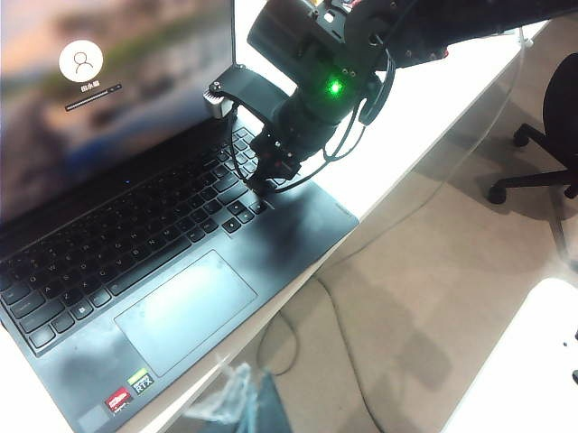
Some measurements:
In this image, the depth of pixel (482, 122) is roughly 184 centimeters.
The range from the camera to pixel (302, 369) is 114 centimeters.
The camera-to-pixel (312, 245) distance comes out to 48 centimeters.
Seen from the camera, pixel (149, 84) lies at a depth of 44 centimeters.
